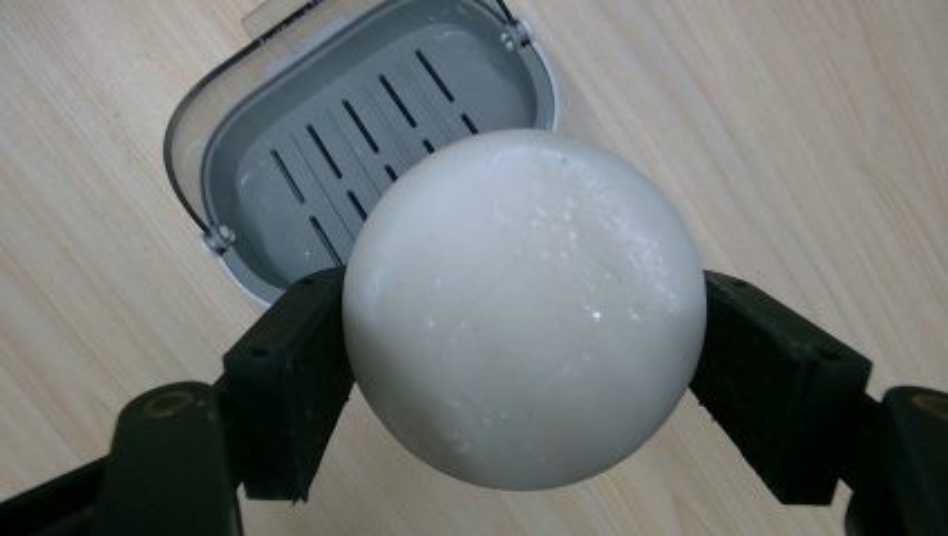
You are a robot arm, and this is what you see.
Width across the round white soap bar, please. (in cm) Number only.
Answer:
5.7
